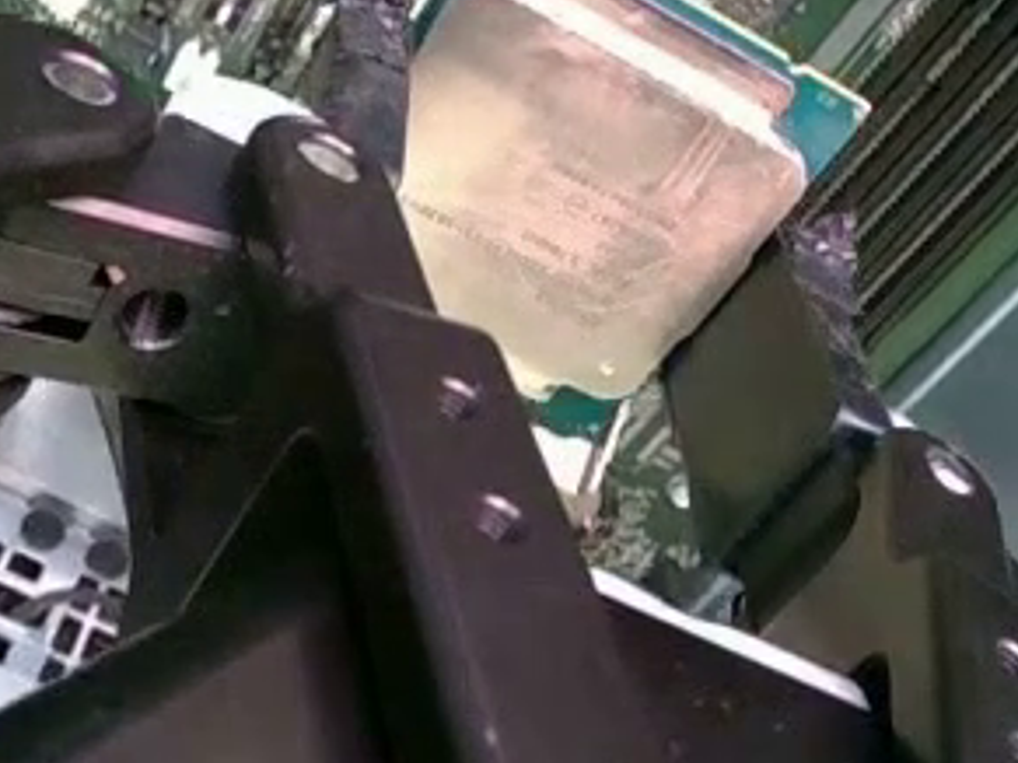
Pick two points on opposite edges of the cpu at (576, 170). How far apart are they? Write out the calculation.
True span ≈ 4.3 cm
Edges: (411, 64), (741, 276)
Span in the image = √((741 − 411)² + (276 − 64)²) = 392 px
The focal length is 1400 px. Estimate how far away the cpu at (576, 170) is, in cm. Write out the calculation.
Depth = focal length × true span / span in the image = 1400 × 4.3 / 392 = 15.4 cm
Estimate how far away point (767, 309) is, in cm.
14.6
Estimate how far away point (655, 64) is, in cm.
13.9
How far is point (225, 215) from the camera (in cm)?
10.6
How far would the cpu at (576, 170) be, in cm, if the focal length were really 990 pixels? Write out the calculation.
Depth = focal length × true span / span in the image = 990 × 4.3 / 392 = 10.9 cm
